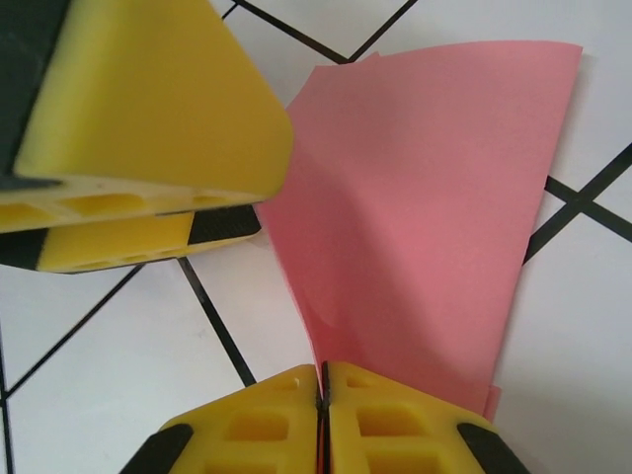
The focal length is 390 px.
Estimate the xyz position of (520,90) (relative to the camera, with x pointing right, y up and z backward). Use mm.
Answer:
(62, 45, -117)

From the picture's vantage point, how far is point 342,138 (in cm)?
13.9

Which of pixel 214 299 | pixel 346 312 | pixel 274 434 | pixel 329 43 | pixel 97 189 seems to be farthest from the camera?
pixel 329 43

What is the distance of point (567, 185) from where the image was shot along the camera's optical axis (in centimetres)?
10.1

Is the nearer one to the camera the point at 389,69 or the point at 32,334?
the point at 389,69

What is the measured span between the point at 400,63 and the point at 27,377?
0.199 metres

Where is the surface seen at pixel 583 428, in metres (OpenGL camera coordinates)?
(0.056, -0.039, -0.081)

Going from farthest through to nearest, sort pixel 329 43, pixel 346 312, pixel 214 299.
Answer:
pixel 329 43, pixel 214 299, pixel 346 312

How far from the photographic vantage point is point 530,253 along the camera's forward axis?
0.323 ft

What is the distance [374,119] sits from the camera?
13.6cm

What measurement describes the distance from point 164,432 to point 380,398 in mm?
37

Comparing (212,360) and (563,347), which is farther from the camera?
(212,360)

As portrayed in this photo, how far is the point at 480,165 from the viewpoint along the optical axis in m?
0.112

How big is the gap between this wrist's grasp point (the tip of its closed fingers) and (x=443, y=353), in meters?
0.031

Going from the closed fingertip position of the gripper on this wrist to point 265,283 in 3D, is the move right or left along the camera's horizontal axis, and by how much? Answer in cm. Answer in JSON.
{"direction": "left", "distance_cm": 1.9}

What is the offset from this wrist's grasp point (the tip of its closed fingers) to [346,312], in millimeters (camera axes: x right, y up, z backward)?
(7, 14, -21)

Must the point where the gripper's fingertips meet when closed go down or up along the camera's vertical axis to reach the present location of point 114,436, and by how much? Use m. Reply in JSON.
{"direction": "down", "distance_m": 0.033}

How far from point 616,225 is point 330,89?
0.106 meters

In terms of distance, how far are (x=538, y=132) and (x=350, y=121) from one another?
0.061 metres

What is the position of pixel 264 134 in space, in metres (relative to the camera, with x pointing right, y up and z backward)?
(-0.009, 0.018, -0.065)

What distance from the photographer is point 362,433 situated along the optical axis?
0.069 meters

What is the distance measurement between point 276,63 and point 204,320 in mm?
117

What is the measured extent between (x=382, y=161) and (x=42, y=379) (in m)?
0.161

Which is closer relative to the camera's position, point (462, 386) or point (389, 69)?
point (462, 386)

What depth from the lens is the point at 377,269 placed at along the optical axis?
11.4 cm

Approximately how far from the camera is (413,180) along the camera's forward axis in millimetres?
120

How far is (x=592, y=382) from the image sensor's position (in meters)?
0.083
